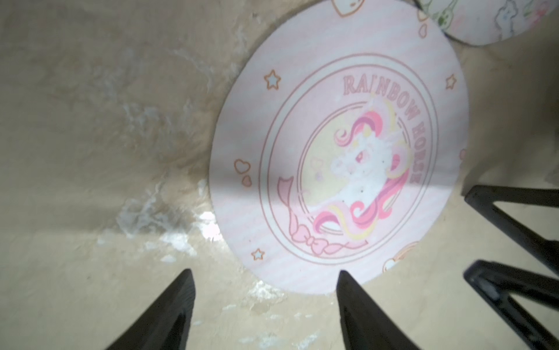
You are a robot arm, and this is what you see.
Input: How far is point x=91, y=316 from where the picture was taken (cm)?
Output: 11.0 centimetres
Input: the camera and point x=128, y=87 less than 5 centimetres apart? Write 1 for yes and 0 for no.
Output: 0
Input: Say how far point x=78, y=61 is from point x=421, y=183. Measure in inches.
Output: 7.8 inches
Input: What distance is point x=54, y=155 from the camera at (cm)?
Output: 8.4 centimetres
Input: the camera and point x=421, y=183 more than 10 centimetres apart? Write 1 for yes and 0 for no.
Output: 1
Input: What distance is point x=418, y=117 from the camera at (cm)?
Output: 12.2 centimetres
